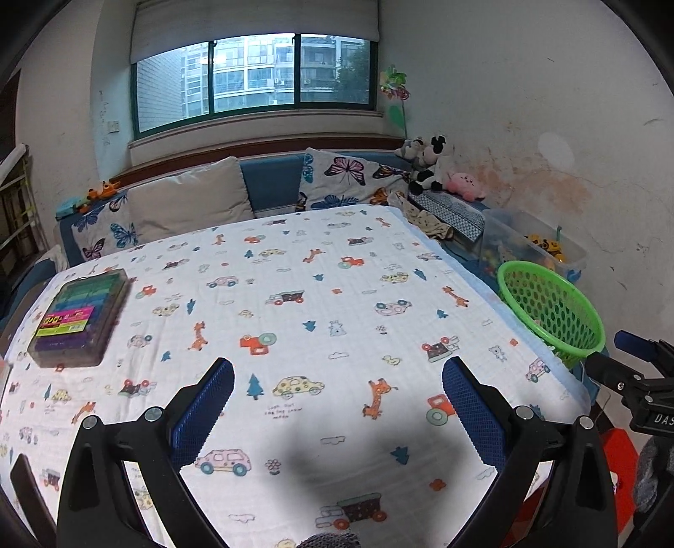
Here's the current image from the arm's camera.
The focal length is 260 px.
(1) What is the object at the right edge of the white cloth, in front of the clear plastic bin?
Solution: It is a green plastic basket with holes in its sides.
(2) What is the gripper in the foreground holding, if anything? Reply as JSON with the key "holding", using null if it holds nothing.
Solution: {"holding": null}
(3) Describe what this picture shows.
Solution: An open two-fingered gripper faces a large surface covered with a printed cloth, with cushions, stuffed toys and a window behind it.
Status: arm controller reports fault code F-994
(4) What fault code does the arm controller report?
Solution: Fault code F-994
(5) Can you measure the white cartoon-print cloth seen at (320, 295) to the point at (129, 390) in millimetres?
Solution: 297
